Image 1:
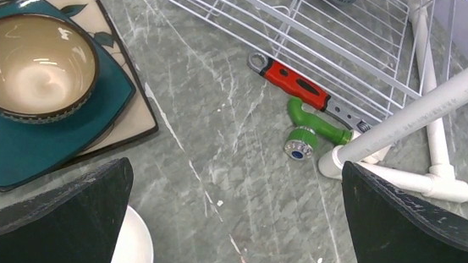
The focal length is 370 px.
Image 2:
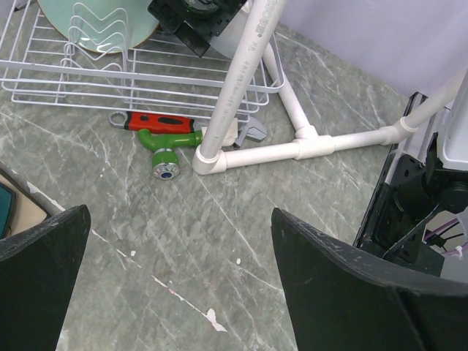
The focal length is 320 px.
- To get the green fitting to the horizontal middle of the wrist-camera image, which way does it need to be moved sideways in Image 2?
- Right.
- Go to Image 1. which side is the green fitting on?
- Right.
